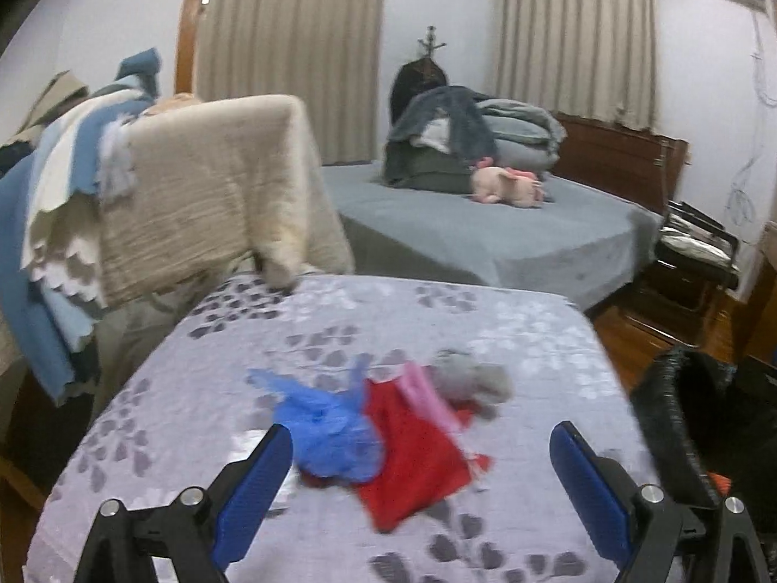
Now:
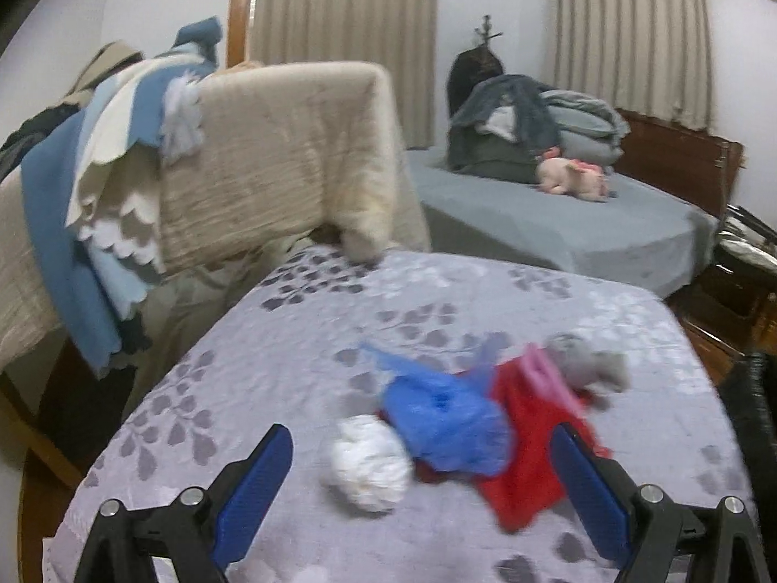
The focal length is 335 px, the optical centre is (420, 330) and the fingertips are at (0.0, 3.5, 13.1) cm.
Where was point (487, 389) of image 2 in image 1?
[361, 405]
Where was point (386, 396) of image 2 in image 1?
[276, 414]
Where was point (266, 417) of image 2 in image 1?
[188, 435]
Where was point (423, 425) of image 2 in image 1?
[299, 438]
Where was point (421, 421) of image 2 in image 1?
[298, 434]
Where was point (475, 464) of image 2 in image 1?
[348, 471]
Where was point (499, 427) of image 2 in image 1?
[368, 439]
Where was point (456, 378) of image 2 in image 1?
[336, 396]
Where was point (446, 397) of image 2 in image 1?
[322, 413]
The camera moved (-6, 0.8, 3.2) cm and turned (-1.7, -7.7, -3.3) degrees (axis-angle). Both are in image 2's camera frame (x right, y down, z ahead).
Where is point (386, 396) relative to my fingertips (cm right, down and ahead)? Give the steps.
Match in image 1: (276, 414)
Lens distortion: too large to triangulate
Depth ≈ 21.8 cm
Right of the camera = (x − centre x) × depth ÷ focal length = (386 − 420) × 21.8 ÷ 335 = -2.2 cm
Down from the camera = (y − centre y) × depth ÷ focal length = (396 − 330) × 21.8 ÷ 335 = 4.3 cm
Offset = (right, down, depth) − fingertips = (-2.2, 4.3, 21.8) − (0.0, 3.5, 13.1) = (-2.2, 0.8, 8.7) cm
Is that point where the fingertips would close? no
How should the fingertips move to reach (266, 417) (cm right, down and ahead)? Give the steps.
Match in image 1: (188, 435)
Lens distortion: too large to triangulate
Depth ≈ 23.9 cm
Right of the camera ≈ -12.2 cm
Down from the camera ≈ 6.9 cm
Offset = (right, down, depth) − fingertips = (-12.2, 6.9, 23.9) − (0.0, 3.5, 13.1) = (-12.2, 3.4, 10.8) cm
Is that point where the fingertips would close? no
